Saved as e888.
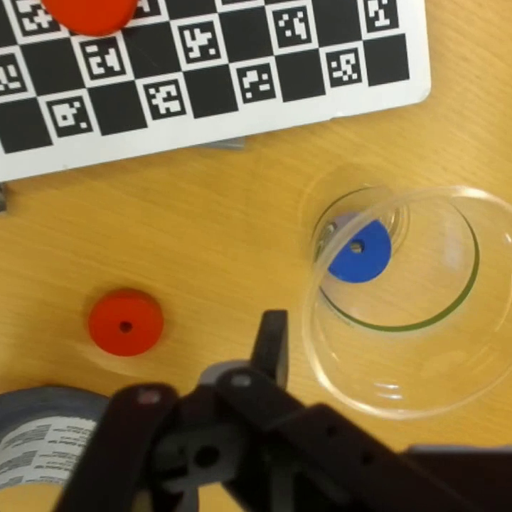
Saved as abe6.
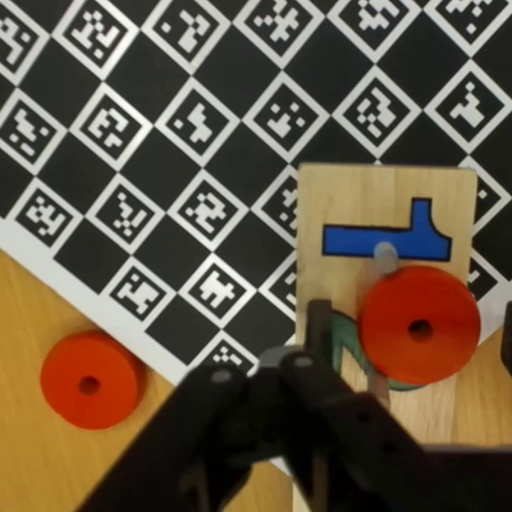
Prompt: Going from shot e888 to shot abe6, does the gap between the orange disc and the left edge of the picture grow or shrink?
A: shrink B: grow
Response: B: grow

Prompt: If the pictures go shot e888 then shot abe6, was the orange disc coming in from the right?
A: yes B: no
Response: B: no

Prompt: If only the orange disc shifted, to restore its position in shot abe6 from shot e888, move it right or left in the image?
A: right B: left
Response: A: right

